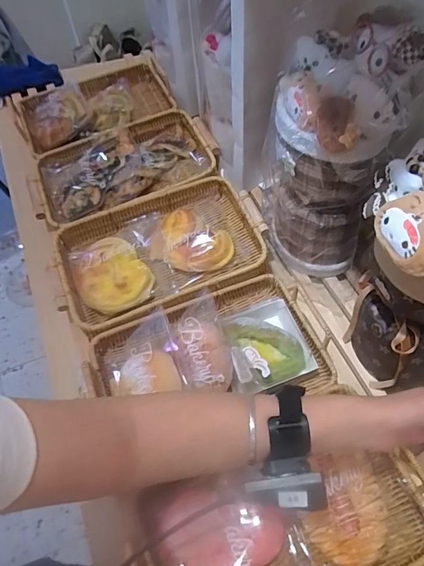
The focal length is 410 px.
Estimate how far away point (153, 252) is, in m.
0.625
